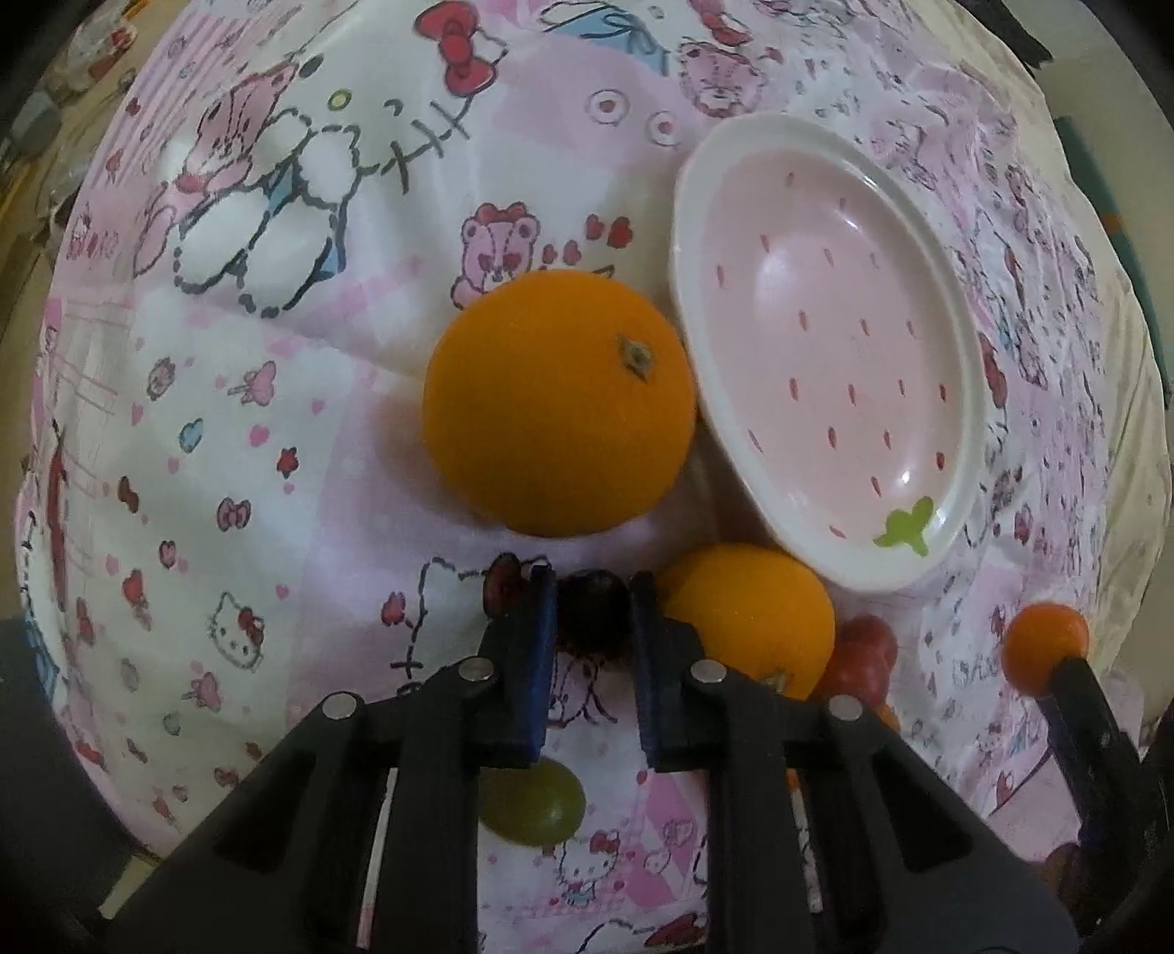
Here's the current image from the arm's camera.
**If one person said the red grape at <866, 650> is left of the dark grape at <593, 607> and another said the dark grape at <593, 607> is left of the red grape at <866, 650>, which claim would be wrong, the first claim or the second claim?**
the first claim

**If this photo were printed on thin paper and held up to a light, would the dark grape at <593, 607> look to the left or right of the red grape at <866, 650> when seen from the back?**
right

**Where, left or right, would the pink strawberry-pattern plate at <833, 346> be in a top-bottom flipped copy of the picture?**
right

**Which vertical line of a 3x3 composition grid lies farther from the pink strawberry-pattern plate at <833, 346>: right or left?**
left

